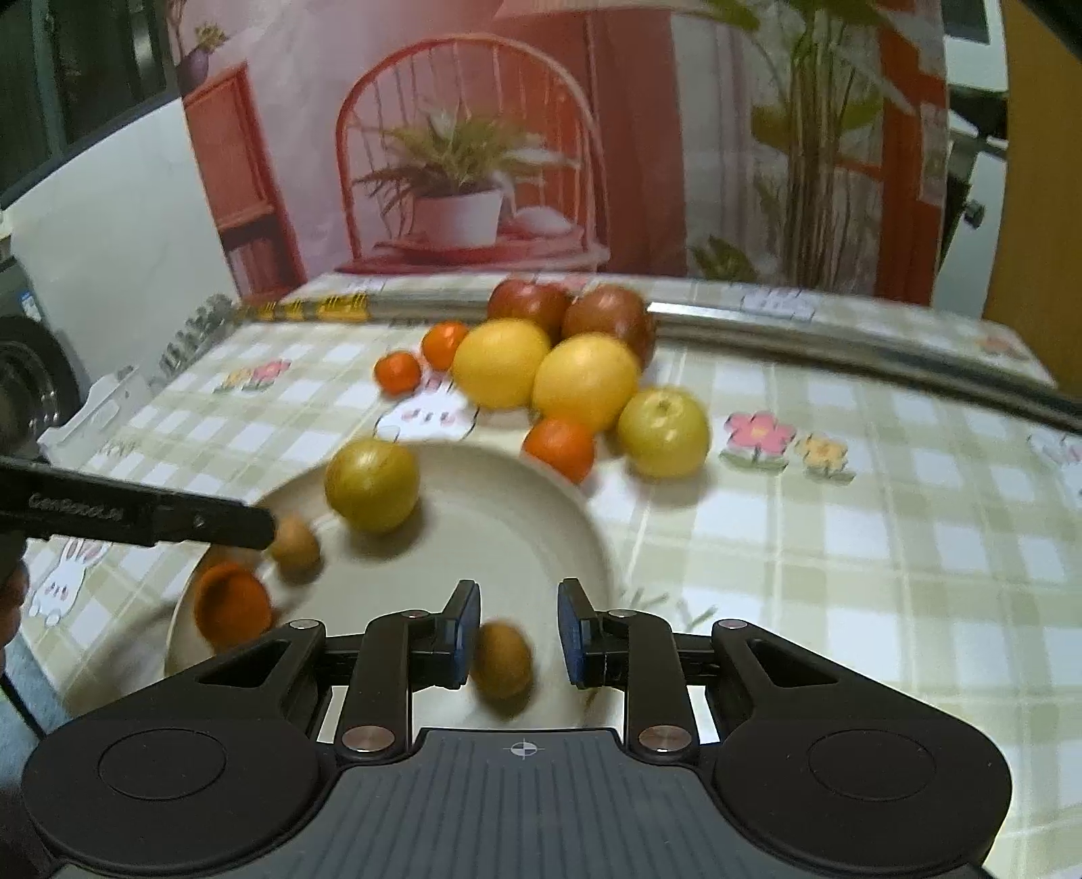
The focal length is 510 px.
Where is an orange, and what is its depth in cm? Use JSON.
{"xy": [561, 443], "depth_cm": 24.7}
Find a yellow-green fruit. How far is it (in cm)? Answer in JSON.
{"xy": [373, 480], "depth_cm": 22.2}
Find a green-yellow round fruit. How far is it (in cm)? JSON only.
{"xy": [498, 361], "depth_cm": 29.4}
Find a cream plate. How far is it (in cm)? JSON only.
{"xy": [494, 520], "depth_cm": 24.2}
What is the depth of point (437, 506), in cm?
25.4
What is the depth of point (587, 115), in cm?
53.8
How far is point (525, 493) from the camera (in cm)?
23.8
